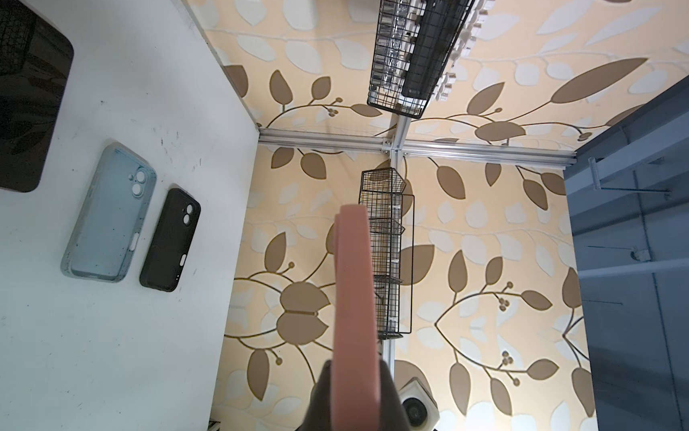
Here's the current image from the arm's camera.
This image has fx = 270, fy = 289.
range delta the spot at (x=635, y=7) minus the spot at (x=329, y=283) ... -13.1 in
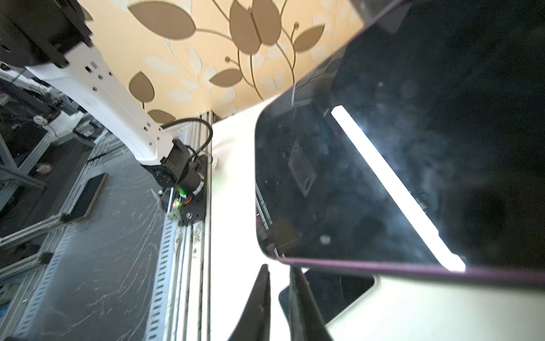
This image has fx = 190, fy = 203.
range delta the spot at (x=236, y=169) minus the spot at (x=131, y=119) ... 7.9 in
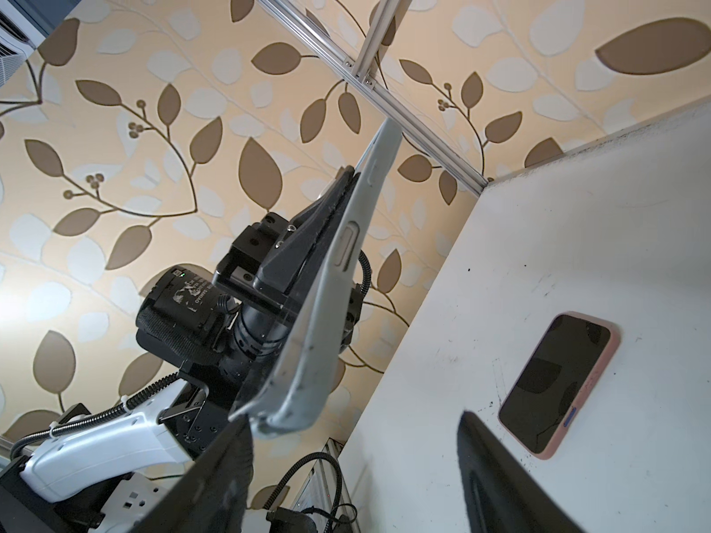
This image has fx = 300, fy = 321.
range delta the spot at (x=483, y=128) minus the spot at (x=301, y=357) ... 23.0 in
